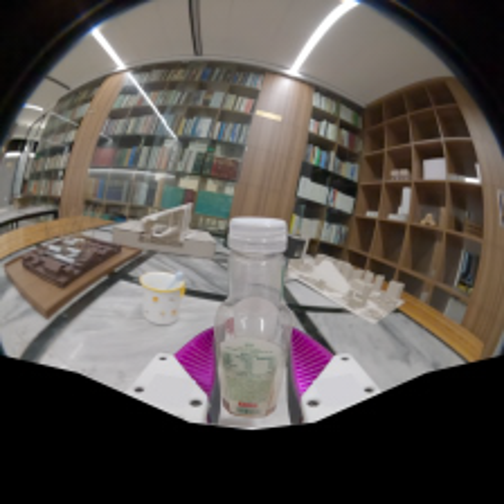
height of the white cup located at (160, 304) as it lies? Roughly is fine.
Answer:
About 90 mm.
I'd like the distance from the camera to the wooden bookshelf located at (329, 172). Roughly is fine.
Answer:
About 2457 mm.
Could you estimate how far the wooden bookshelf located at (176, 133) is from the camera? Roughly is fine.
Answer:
About 2051 mm.
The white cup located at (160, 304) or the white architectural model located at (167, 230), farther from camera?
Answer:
The white architectural model.
